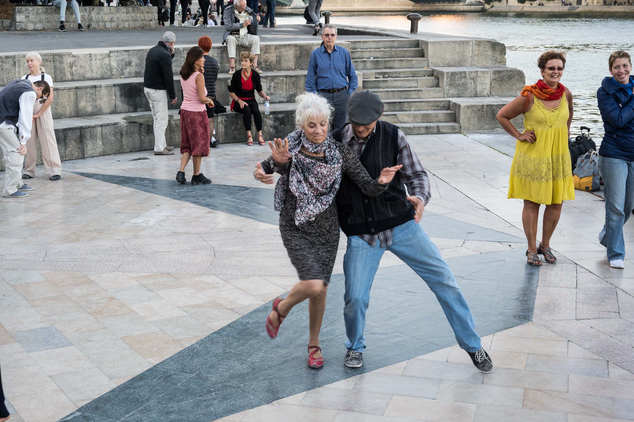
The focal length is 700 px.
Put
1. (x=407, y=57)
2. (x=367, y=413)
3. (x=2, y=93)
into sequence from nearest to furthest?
1. (x=367, y=413)
2. (x=2, y=93)
3. (x=407, y=57)

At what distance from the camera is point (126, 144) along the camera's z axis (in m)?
11.0

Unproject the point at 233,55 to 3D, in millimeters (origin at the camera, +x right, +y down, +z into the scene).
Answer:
(-1502, -2803, 12633)

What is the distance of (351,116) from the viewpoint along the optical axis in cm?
368

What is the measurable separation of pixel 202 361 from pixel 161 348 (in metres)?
0.32

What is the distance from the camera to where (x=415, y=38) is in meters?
14.9

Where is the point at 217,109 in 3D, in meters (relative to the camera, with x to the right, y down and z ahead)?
(-1.62, -1.67, 11.53)

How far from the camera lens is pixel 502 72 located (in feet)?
43.9

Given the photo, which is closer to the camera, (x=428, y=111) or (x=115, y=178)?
(x=115, y=178)

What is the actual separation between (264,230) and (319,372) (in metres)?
2.93

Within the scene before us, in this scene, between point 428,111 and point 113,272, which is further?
point 428,111

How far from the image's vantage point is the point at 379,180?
366 cm

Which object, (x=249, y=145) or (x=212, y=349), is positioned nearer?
(x=212, y=349)

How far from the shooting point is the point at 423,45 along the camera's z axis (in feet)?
47.3

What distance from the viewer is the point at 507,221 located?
7.20 meters

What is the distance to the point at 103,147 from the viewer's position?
10.8 m

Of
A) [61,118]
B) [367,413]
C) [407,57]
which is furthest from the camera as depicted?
[407,57]

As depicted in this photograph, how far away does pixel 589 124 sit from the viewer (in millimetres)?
14555

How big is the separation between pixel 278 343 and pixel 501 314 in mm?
1572

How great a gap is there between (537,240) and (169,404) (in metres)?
3.93

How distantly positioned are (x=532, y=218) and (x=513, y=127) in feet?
2.49

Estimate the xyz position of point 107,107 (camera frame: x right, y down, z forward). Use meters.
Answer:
(-3.43, -1.70, 11.51)

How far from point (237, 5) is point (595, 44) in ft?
103
